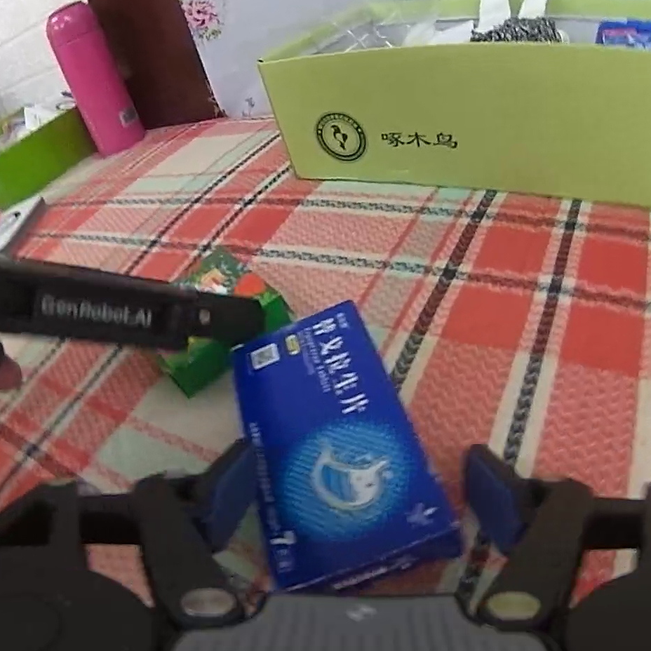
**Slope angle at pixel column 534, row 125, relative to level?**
About 88 deg

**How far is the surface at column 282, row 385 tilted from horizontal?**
About 2 deg

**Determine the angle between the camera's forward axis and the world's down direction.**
About 49 deg

